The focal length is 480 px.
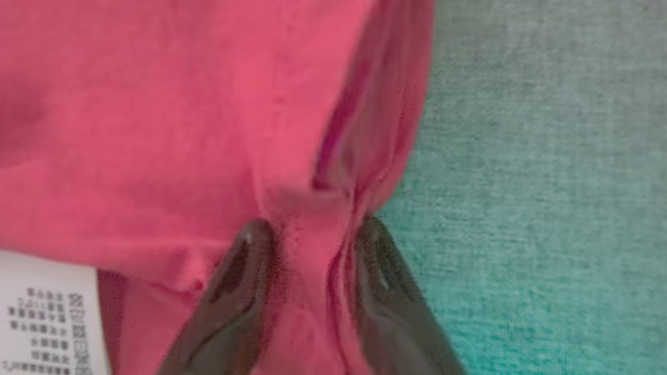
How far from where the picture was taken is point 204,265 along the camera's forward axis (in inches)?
3.48

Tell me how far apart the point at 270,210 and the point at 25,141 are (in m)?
0.052

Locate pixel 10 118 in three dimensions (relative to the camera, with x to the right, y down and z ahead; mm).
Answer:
(-65, -14, 93)

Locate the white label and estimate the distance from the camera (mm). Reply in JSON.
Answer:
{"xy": [48, 320], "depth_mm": 90}

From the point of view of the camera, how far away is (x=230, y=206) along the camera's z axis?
0.093 m

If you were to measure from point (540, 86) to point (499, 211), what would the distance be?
0.089 ft

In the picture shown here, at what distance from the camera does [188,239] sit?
9.1cm

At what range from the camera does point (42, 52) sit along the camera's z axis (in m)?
0.096

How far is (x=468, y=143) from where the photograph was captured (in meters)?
0.099

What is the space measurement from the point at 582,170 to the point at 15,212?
0.366 ft

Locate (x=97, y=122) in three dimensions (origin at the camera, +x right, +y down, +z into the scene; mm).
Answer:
(-48, -13, 95)

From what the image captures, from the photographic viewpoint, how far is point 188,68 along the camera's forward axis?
9.6 centimetres

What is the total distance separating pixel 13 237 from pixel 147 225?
0.085ft

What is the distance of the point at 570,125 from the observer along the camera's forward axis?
99mm

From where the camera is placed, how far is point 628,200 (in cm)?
9.7
